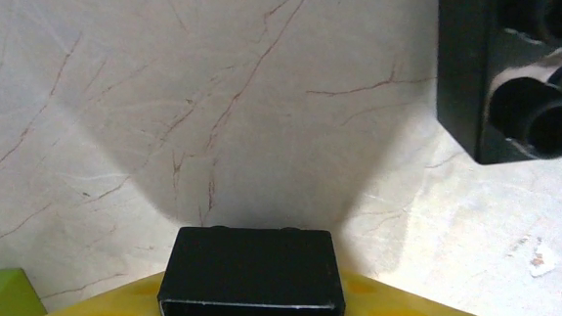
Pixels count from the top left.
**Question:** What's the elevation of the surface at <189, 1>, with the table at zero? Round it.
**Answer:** 0 inches

